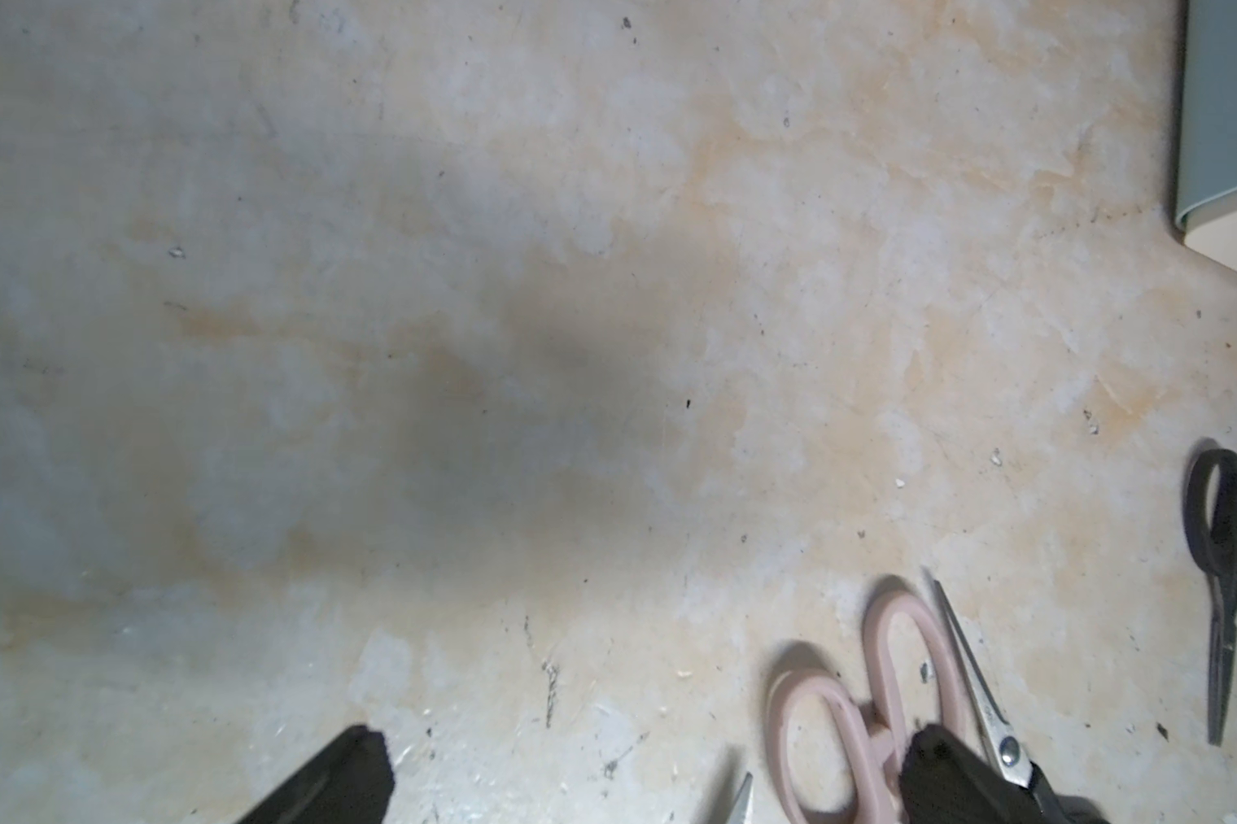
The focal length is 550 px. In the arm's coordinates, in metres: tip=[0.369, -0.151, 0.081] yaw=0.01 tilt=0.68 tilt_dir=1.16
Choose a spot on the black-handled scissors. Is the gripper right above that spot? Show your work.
Black-handled scissors: pixel (1236, 535)
Where the gripper would land: (592, 659)
Error right in the image ~ 0.280 m
Error up in the image ~ 0.030 m
Image right, in the arm's axes = (cos(yaw), sin(yaw)) = (cos(0.01), sin(0.01)) = (1.000, 0.010)
Image up, in the arm's axes = (-sin(yaw), cos(yaw)) = (-0.010, 1.000)
Move = error right * image right + error up * image up = 0.280 * (1.000, 0.010) + 0.030 * (-0.010, 1.000) = (0.280, 0.033) m
Target = tip + move = (0.369, -0.151) + (0.280, 0.033) = (0.649, -0.118) m
Distance to move = sqrt(0.280**2 + 0.033**2) = 0.282 m
Lined up (within 0.02 m)? 0.282 >= 0.02, so no
